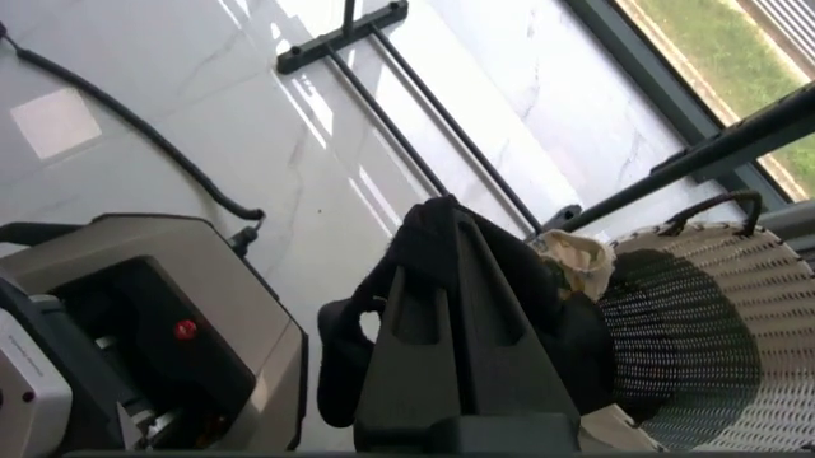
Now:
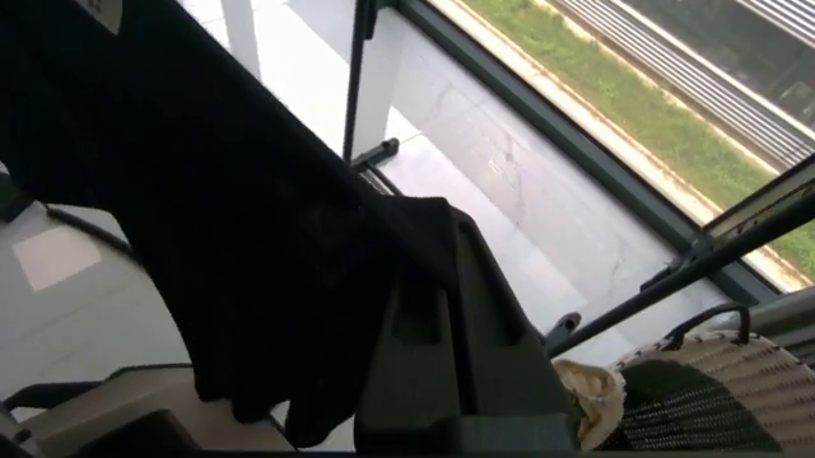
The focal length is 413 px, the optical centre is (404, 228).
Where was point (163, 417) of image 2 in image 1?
[146, 262]
